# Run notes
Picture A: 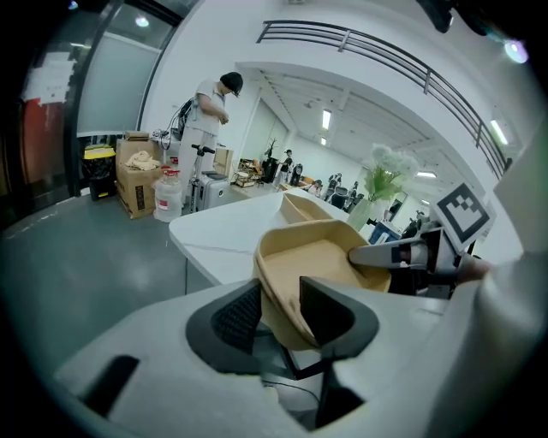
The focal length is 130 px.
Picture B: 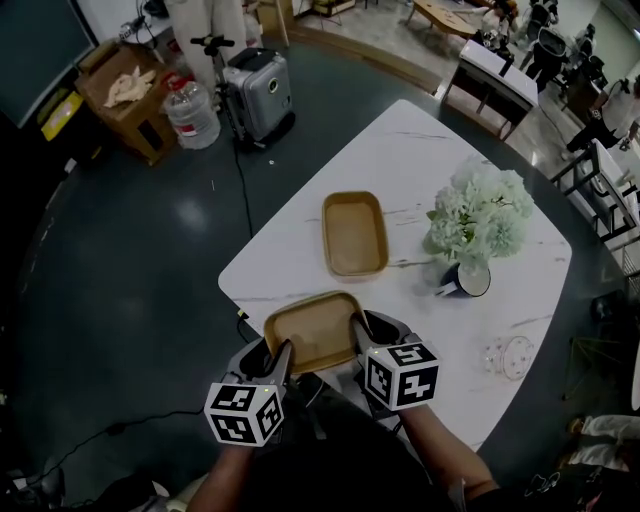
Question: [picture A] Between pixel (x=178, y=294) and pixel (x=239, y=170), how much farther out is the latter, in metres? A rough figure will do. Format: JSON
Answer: {"estimate_m": 2.9}

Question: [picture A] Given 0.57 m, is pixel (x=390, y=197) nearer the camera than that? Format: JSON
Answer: {"estimate": true}

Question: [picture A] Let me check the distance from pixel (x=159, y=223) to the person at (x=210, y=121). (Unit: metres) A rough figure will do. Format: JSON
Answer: {"estimate_m": 1.1}

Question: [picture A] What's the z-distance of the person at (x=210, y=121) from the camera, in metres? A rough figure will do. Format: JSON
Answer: {"estimate_m": 1.0}

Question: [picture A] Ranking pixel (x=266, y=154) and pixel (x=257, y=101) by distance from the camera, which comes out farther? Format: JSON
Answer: {"estimate": "pixel (x=266, y=154)"}

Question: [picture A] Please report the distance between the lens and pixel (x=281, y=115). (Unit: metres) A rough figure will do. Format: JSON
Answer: {"estimate_m": 4.0}

